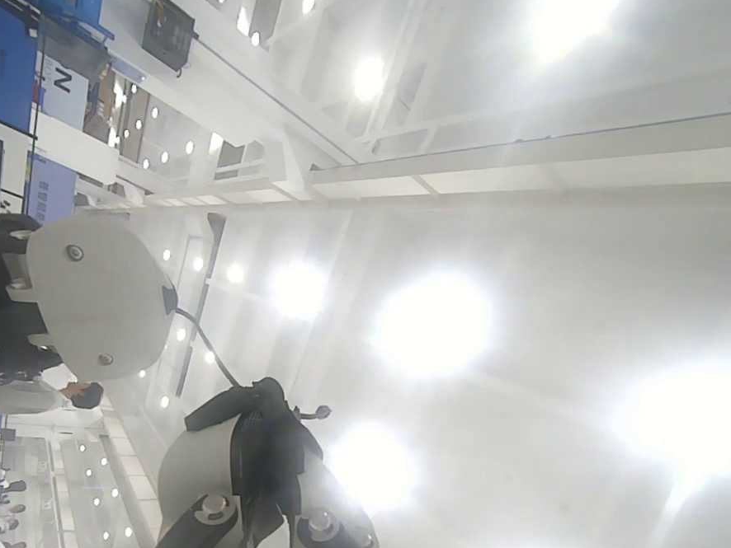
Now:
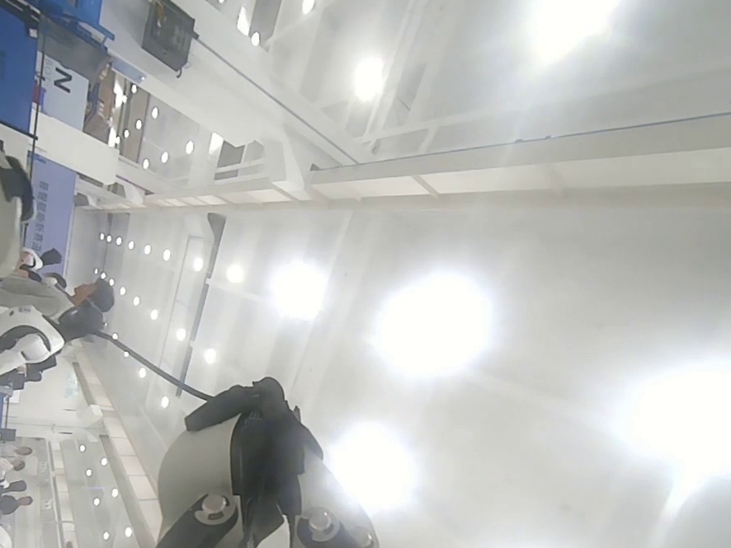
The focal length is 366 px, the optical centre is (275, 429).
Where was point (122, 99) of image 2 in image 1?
[122, 99]
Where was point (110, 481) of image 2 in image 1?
[110, 481]
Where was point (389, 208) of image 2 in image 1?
[389, 208]
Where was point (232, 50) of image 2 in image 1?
[232, 50]
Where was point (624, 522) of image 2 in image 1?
[624, 522]
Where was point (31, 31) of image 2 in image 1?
[31, 31]
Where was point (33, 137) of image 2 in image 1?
[33, 137]
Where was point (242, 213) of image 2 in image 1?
[242, 213]
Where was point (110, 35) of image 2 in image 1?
[110, 34]
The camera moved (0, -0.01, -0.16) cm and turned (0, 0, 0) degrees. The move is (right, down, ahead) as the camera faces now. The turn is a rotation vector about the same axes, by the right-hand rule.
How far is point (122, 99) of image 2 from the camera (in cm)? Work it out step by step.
Match in image 1: (122, 99)
Lens distortion: small
With the camera's turn undone = (122, 99) rotated by (0, 0, 0) degrees = (122, 99)
Shift in x = 122 - 122 = 0 px, too small to triangulate
Depth ~ 551.4 cm
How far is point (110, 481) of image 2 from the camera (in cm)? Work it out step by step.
Match in image 1: (110, 481)
Lens distortion: small
With the camera's turn undone = (110, 481) rotated by (0, 0, 0) degrees = (110, 481)
Shift in x = 110 - 110 = 0 px, too small to triangulate
Depth ~ 694.9 cm
